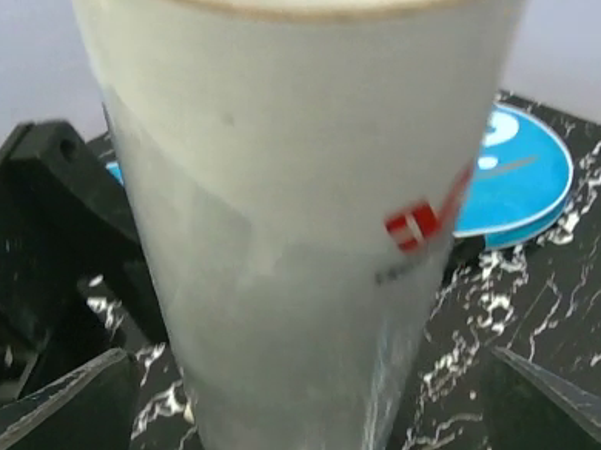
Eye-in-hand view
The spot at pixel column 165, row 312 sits 126 millimeters from the camera.
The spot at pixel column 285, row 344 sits 108 millimeters from the camera.
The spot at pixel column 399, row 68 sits 69 millimeters from the camera.
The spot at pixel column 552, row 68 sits 726 millimeters from the camera.
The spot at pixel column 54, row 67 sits 736 millimeters from the camera.
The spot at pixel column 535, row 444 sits 106 millimeters from the camera.
